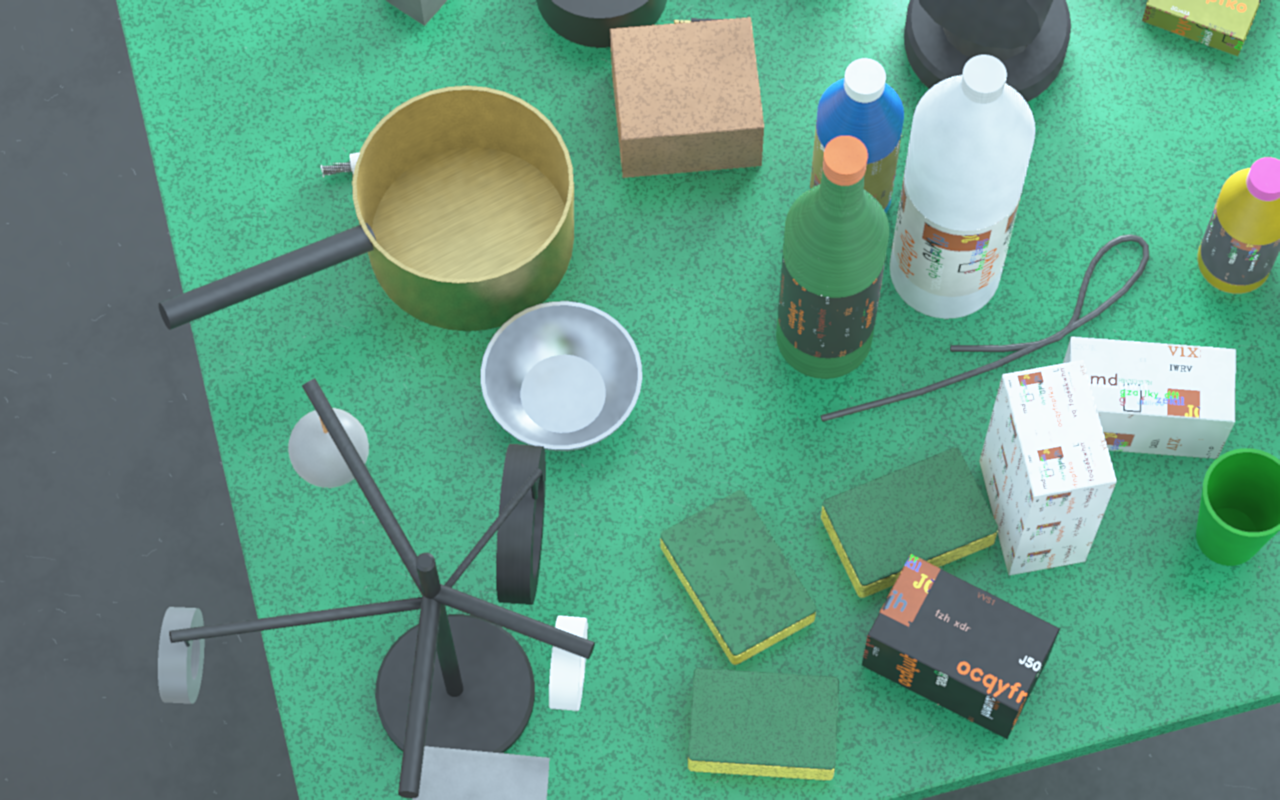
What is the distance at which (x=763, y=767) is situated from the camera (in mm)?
2095

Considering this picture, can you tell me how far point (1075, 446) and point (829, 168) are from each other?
0.883 ft

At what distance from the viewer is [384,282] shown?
224.9cm

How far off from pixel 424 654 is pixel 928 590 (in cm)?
40.3

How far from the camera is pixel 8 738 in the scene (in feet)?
9.69

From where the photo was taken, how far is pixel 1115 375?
215.8cm

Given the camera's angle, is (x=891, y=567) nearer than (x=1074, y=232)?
Yes

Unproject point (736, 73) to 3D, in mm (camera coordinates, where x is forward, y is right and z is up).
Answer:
(2275, 77, 259)

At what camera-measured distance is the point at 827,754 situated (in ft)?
6.85

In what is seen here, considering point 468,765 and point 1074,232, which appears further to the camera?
point 1074,232

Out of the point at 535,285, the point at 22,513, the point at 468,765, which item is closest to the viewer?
the point at 468,765

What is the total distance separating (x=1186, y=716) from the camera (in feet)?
7.00

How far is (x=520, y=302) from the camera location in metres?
2.24

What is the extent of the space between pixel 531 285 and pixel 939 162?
354 millimetres

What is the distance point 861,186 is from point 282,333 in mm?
515

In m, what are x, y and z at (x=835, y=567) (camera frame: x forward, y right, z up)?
(2.181, 0.149, -0.127)

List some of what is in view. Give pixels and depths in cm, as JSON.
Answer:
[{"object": "bowl", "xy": [561, 376], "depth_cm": 224.0}, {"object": "sponge", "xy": [763, 724], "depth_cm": 209.7}]

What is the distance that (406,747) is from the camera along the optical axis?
187.4 cm
